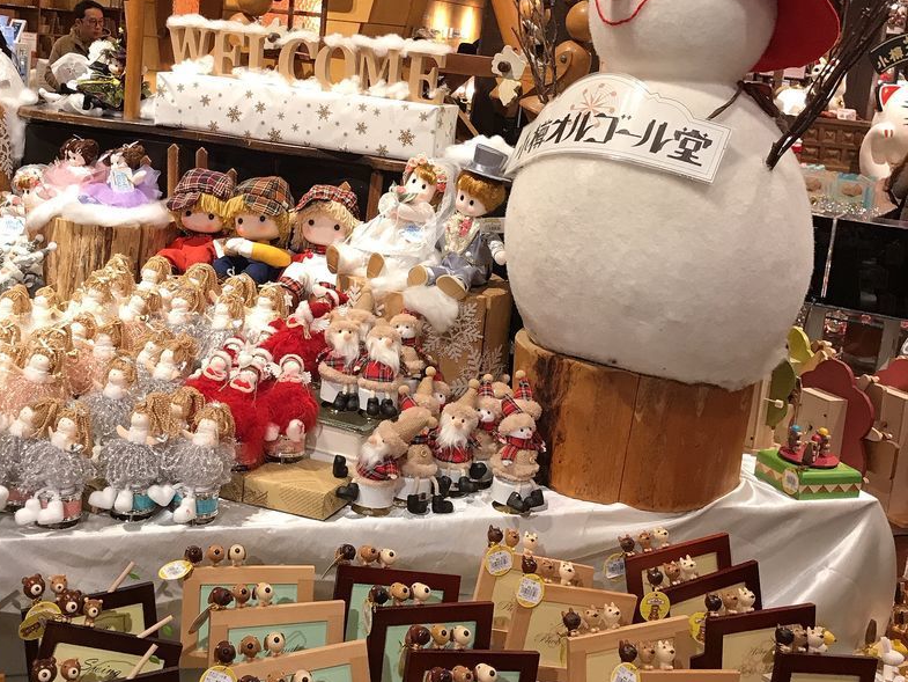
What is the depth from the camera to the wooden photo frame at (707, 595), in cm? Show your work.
Edge pixels: (666, 597), (760, 580)
Physical size across the line of sight ≈ 15.5 cm
Size in pixels = √((760 - 666)² + (597 - 580)²) = 96 px
Focal length ≈ 1030 px
Depth = focal length · physical size / size in pixels = 1030 · 15.5 / 96 = 166.3 cm
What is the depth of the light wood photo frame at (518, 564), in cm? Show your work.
Edge pixels: (492, 623), (593, 568)
Physical size across the line of sight ≈ 18.2 cm
Size in pixels = √((593 - 492)² + (623 - 568)²) = 115 px
Depth = focal length · physical size / size in pixels = 1030 · 18.2 / 115 = 163.0 cm
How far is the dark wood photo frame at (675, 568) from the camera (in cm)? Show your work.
Edge pixels: (625, 578), (731, 552)
Physical size across the line of sight ≈ 18.7 cm
Size in pixels = √((731 - 625)² + (578 - 552)²) = 109 px
Depth = focal length · physical size / size in pixels = 1030 · 18.7 / 109 = 176.7 cm
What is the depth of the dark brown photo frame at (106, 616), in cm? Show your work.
Edge pixels: (20, 633), (154, 586)
Physical size across the line of sight ≈ 19.9 cm
Size in pixels = √((154 - 20)² + (633 - 586)²) = 142 px
Depth = focal length · physical size / size in pixels = 1030 · 19.9 / 142 = 144.3 cm
